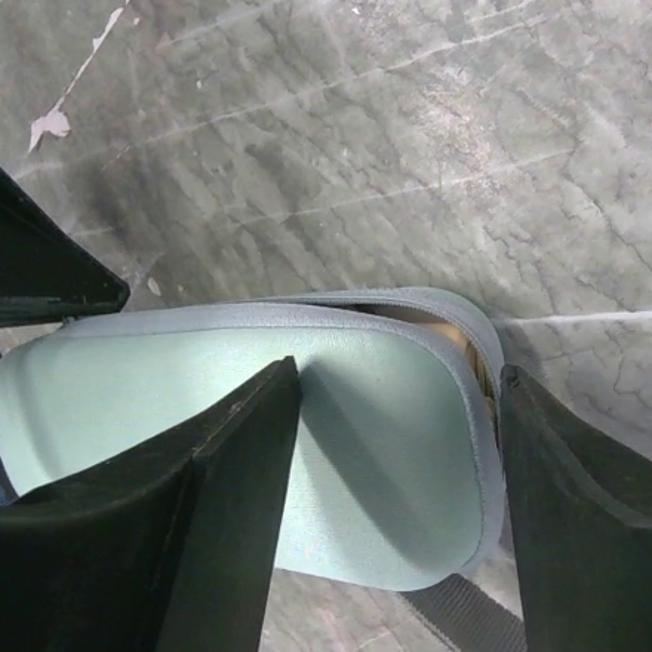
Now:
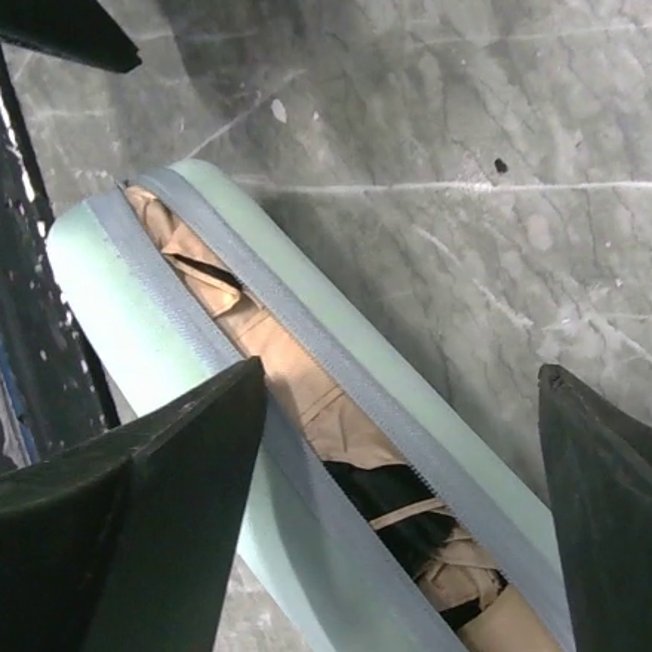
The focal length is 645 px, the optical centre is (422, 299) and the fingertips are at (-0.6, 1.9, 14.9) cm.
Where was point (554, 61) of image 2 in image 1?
[333, 229]
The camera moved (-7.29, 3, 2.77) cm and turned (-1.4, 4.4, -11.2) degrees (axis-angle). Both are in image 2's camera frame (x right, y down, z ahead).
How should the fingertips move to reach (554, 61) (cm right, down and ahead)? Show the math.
Same point in image 1: (333, 229)
Lens distortion: small
With the camera's turn undone = (333, 229) rotated by (1.4, -4.4, 11.2) degrees = (299, 191)
Parallax in x = 299 - 554 = -255 px
Pixels from centre = 299 - 422 = -123 px
Depth = (focal length * move right - pixels from centre * move ahead) / parallax = (645 * (-7.29) - (-123) * 2.77) / (-255) = (-4702.05 - (-340.71)) / (-255) = -4361.34 / (-255) = 17.1 cm
Right of the camera = (x - centre x) * depth / focal length = (554 - 422) * 17.1 / 645 = 3.5 cm
Down from the camera = (y - centre y) * depth / focal length = (61 - 299) * 17.1 / 645 = -6.3 cm
Offset = (right, down, depth) - fingertips = (3.5, -6.3, 17.1) - (-0.6, 1.9, 14.9) = (4.1, -8.2, 2.2) cm
Between the fingers? no
